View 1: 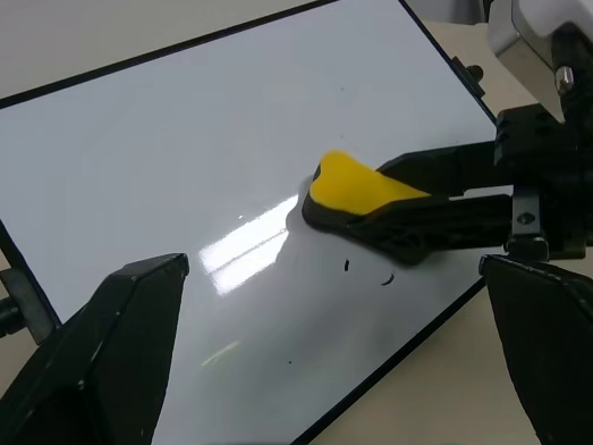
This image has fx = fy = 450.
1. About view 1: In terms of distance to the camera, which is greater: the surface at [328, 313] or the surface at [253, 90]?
The surface at [253, 90] sits farther back.
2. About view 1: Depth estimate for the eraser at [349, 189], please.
20.7 centimetres, roughly.
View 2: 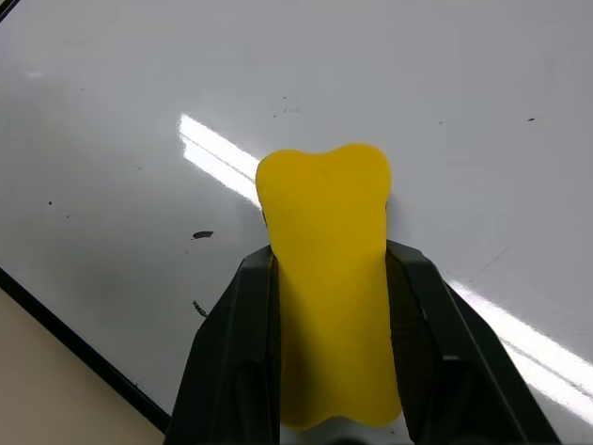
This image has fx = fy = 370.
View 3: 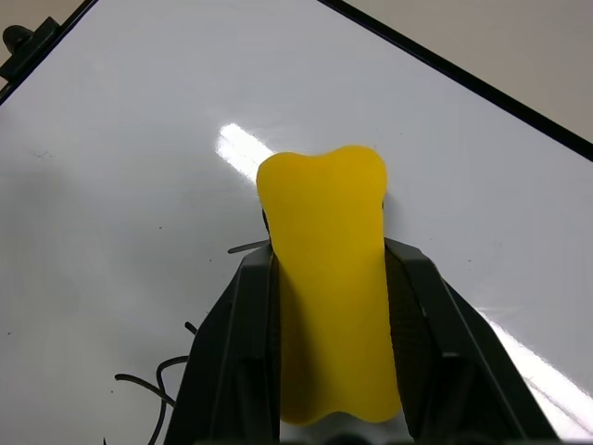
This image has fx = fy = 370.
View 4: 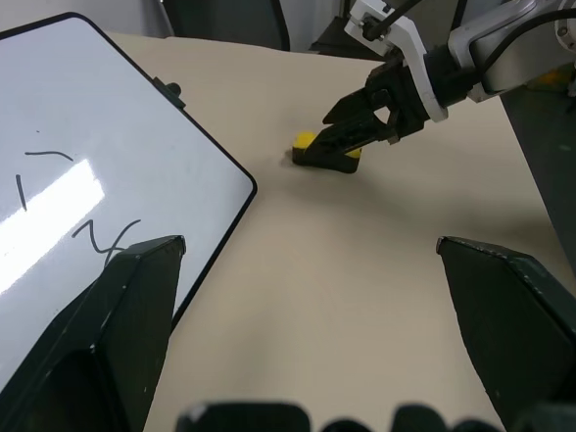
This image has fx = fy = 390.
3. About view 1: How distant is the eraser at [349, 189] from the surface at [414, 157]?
I get 3.5 centimetres.
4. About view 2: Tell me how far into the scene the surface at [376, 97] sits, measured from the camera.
The depth is 12.1 centimetres.
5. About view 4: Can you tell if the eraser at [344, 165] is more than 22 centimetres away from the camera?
Yes.
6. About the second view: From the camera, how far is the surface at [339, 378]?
About 8.4 centimetres.
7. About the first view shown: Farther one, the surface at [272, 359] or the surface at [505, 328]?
The surface at [272, 359] is the farther one.
